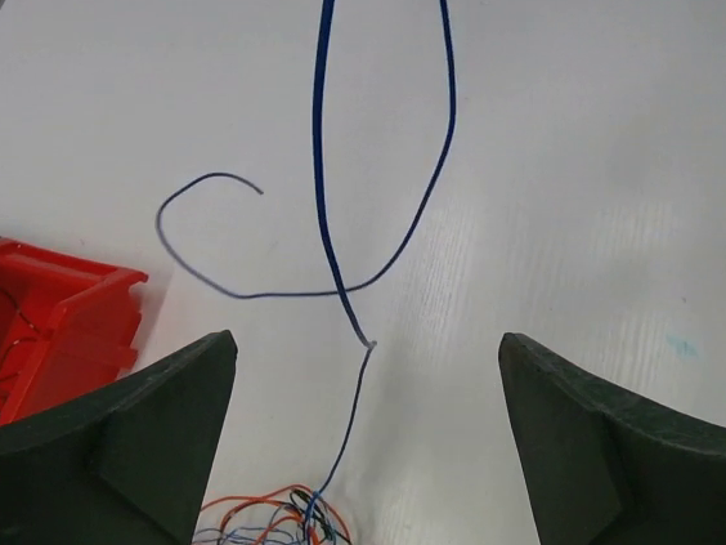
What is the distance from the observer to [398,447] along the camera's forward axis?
0.302 m

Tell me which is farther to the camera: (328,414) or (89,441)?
(328,414)

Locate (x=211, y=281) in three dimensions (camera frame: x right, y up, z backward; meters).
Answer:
(-0.107, -0.007, -0.363)

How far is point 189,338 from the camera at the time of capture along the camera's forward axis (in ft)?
1.153

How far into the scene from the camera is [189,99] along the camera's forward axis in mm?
421

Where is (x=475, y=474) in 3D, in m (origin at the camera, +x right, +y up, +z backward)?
(0.066, -0.119, -0.289)

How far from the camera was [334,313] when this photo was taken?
33.8 cm

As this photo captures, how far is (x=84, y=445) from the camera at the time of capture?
7.8 cm

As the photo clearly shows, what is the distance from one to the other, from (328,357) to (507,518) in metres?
0.144

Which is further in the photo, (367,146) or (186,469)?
(367,146)

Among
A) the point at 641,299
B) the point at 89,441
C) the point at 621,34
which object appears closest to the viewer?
the point at 89,441

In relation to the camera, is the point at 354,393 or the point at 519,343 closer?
the point at 519,343

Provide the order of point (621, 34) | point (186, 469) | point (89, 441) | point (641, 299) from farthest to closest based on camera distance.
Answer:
point (621, 34) → point (641, 299) → point (186, 469) → point (89, 441)

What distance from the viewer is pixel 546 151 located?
0.349 m

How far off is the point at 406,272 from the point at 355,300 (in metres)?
0.039

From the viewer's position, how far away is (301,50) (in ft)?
1.370

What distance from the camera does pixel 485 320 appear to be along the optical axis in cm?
31.8

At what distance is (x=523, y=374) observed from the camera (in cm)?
12.5

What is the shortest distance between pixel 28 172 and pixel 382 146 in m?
0.295

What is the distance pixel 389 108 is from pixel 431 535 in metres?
0.293

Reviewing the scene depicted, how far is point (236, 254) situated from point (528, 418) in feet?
0.928

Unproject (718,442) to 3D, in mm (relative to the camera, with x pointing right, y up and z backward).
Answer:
(48, -23, -65)

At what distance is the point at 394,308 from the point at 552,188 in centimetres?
13.6
